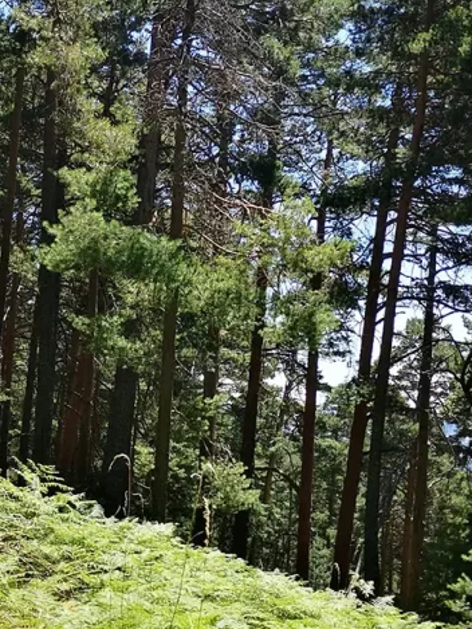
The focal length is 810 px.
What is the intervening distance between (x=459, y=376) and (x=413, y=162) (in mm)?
5151

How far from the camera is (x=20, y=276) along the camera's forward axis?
26.8 metres

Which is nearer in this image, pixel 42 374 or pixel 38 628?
pixel 38 628

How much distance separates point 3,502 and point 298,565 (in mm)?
12565

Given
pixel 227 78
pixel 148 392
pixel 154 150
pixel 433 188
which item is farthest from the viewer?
pixel 148 392

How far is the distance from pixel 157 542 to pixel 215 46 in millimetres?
9544

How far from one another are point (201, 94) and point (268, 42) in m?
2.75

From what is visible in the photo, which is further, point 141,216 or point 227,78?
point 141,216

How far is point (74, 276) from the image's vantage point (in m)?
16.5

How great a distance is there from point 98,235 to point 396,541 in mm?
35224

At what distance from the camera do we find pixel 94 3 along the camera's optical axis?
40.3 ft

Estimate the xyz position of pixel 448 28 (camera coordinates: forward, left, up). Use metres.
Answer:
(16.04, -3.98, 5.36)

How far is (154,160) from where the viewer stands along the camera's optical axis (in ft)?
55.8

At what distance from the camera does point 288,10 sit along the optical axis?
1918cm

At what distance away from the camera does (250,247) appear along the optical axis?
43.3 ft

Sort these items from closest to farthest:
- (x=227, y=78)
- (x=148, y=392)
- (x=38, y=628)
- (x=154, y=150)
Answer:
(x=38, y=628), (x=227, y=78), (x=154, y=150), (x=148, y=392)

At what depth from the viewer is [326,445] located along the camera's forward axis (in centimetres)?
3381

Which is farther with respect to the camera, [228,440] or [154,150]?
[228,440]

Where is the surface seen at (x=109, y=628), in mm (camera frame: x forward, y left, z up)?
(4175, 671, -1661)

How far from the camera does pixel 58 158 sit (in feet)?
71.4

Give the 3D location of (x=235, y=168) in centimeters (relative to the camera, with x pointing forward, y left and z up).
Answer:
(1740, 4, 305)

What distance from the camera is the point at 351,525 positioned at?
1884 centimetres

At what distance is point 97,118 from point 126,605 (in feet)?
35.9
